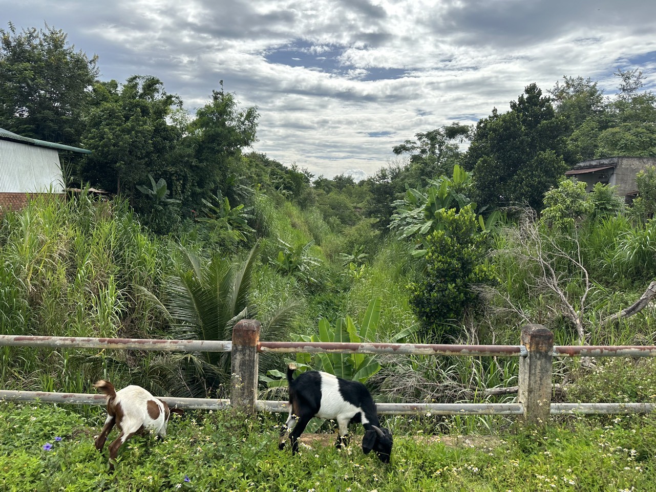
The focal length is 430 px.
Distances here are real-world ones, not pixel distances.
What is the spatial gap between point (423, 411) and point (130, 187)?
36.0ft

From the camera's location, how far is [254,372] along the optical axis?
12.6ft

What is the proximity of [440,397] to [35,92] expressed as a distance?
22.4m

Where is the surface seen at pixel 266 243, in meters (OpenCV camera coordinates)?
(-2.06, -0.07, 14.52)

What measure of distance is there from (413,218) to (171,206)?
24.2 feet

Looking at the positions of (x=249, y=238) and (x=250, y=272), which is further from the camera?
(x=249, y=238)

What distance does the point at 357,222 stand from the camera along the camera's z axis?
25531 mm

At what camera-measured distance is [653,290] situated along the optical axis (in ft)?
21.1

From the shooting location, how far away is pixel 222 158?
14398 millimetres

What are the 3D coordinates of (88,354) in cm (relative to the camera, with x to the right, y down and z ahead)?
(-302, 136, 546)

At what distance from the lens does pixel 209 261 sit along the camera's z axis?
799 centimetres

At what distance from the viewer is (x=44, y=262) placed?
6.52 meters

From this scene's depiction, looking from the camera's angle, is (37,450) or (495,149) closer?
(37,450)

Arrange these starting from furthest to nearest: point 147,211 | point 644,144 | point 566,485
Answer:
point 644,144, point 147,211, point 566,485

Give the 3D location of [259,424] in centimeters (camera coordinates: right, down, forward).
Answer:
(-58, 151, 366)

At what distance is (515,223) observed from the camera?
1098 cm

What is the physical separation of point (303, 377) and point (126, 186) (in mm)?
10550

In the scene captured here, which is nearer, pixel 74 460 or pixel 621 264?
pixel 74 460

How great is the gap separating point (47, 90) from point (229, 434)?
22.6 metres

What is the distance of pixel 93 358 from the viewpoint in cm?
539

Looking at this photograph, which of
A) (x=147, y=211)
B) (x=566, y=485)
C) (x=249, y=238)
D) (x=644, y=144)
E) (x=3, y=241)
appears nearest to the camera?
(x=566, y=485)

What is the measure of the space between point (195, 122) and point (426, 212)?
7.81m

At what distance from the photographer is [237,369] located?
3812mm
